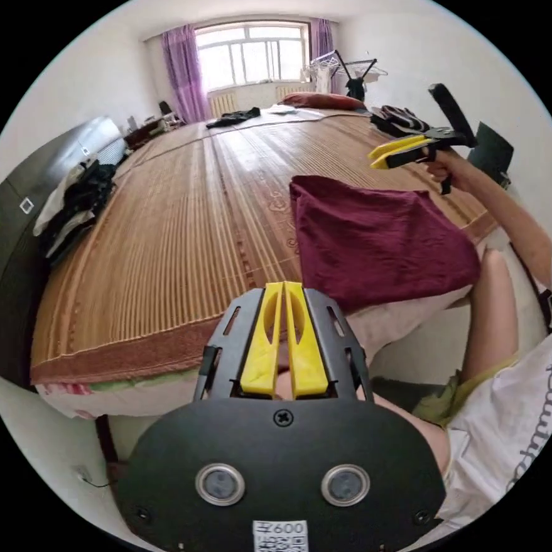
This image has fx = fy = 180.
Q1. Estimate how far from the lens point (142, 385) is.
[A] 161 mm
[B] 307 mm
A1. [B] 307 mm

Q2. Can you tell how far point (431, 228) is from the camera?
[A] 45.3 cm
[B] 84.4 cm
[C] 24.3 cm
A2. [A] 45.3 cm

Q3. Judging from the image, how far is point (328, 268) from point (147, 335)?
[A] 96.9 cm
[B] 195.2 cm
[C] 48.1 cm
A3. [C] 48.1 cm

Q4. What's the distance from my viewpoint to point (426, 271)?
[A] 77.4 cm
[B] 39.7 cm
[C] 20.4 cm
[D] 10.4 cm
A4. [B] 39.7 cm

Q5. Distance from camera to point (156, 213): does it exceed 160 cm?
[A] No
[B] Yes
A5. [A] No

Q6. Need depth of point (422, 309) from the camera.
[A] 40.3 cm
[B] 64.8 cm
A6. [A] 40.3 cm

